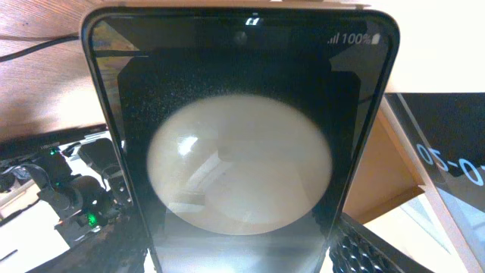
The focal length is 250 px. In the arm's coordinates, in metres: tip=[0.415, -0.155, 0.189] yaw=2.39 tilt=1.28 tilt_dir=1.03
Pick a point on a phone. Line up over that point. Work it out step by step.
Phone: at (242, 152)
Going straight down, the gripper lands at: (240, 224)
Gap right in the image ~ 0.018 m
Gap up in the image ~ 0.021 m
Image right, in the arm's axes = (cos(yaw), sin(yaw)) = (cos(2.39), sin(2.39)) = (-0.731, 0.683)
Image up, in the arm's axes = (-sin(yaw), cos(yaw)) = (-0.683, -0.731)
Move = gap right * image right + gap up * image up = 0.018 * (-0.731, 0.683) + 0.021 * (-0.683, -0.731) = (-0.028, -0.003) m
Target = tip + move = (0.415, -0.155) + (-0.028, -0.003) = (0.387, -0.158) m
Distance to move = sqrt((-0.028)**2 + (-0.003)**2) = 0.028 m
Already lined up (within 0.02 m)? 0.028 >= 0.02, so no
